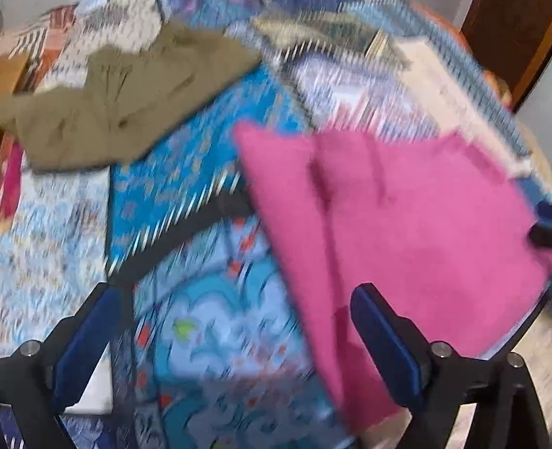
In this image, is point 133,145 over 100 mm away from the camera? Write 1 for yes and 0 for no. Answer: 1
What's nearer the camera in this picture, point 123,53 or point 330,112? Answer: point 330,112
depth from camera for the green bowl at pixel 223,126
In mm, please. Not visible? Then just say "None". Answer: None
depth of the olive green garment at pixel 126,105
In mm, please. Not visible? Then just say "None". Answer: 335
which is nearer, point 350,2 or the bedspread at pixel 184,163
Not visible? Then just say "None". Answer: bedspread at pixel 184,163
